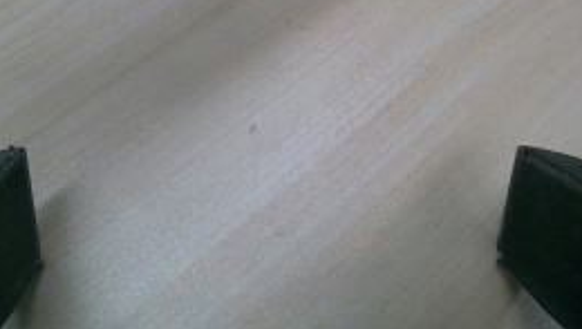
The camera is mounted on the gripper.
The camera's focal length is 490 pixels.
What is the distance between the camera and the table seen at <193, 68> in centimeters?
14.5
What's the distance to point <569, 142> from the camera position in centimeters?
15.7
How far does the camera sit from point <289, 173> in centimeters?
13.8
